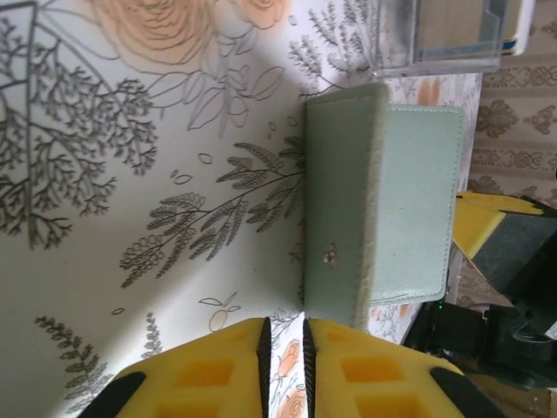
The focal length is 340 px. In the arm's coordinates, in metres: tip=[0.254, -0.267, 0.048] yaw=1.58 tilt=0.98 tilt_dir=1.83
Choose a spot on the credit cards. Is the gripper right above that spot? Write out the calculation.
Credit cards: pixel (453, 26)
Spot straight below the gripper: (202, 299)
Offset right in the image ≈ 0.152 m
Offset up in the image ≈ 0.107 m
Image right, in the arm's axes = (cos(yaw), sin(yaw)) = (cos(1.58), sin(1.58)) = (-0.009, 1.000)
Image up, in the arm's axes = (-sin(yaw), cos(yaw)) = (-1.000, -0.009)
Move = offset right * image right + offset up * image up = 0.152 * (-0.009, 1.000) + 0.107 * (-1.000, -0.009) = (-0.108, 0.151) m
Goal = tip + move = (0.254, -0.267) + (-0.108, 0.151) = (0.146, -0.116) m
Length of the move = sqrt((-0.108)^2 + 0.151^2) = 0.186 m
Lined up (within 0.02 m)? 0.186 >= 0.02, so no
